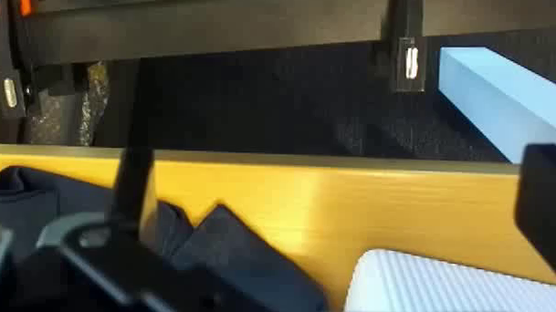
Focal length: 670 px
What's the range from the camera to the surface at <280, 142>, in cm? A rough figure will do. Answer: It's 123 cm away.
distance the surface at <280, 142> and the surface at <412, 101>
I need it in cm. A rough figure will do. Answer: Approximately 24 cm.
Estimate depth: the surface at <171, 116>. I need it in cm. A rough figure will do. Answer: Looks like 122 cm.
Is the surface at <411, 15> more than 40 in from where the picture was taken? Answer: No.
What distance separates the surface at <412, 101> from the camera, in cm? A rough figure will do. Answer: About 120 cm.
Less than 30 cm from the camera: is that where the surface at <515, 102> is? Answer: No.
